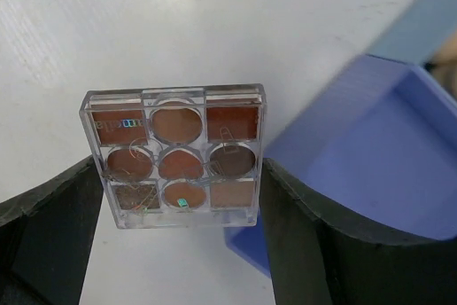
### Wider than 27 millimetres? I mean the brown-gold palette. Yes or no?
yes

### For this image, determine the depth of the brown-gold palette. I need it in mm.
132 millimetres

